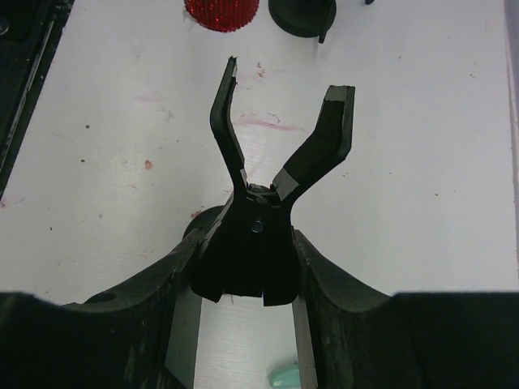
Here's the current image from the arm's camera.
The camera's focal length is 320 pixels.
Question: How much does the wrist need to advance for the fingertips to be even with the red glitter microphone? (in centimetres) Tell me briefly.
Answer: Around 8.6 centimeters to go.

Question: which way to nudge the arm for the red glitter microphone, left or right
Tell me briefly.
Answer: Left, judging by the image.

